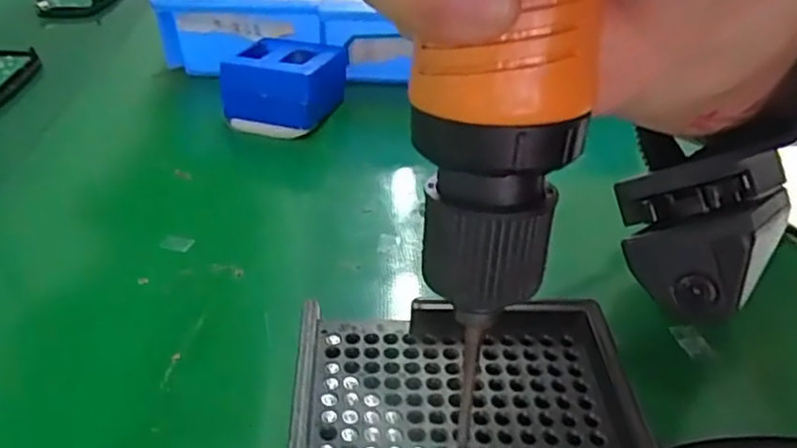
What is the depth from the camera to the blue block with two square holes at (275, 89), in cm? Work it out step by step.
Edge pixels: (219, 89), (345, 89)
True size across the line of sight ≈ 6.6 cm
Size in pixels = 345 − 219 = 126 px
Focal length ≈ 660 px
Distance from the camera = focal length × true size ÷ size in pixels = 660 × 6.6 ÷ 126 = 34.6 cm
